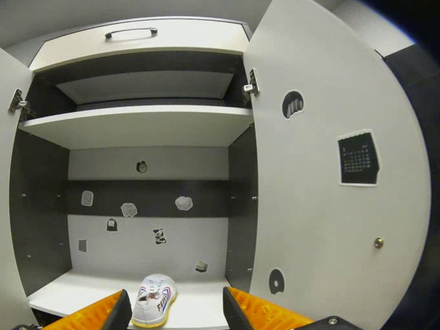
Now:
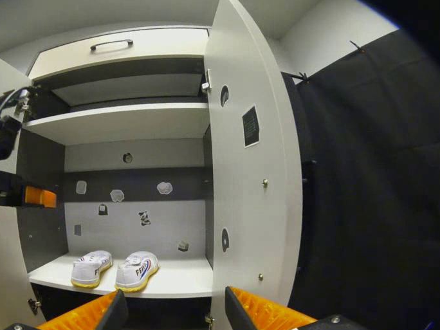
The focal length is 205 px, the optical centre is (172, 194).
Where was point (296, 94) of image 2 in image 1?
hidden
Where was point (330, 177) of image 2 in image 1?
hidden
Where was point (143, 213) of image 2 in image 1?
[158, 230]
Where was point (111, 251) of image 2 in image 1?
[121, 270]
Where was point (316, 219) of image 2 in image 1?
hidden
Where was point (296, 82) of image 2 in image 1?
hidden
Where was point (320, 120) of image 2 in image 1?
hidden
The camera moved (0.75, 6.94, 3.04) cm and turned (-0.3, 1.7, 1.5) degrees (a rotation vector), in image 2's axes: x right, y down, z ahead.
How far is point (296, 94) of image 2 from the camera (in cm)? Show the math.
Match in image 1: hidden, so can't triangulate
Depth by eye ≈ 79.0 cm
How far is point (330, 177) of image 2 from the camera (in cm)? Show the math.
Match in image 1: hidden, so can't triangulate
Depth by eye ≈ 73.2 cm
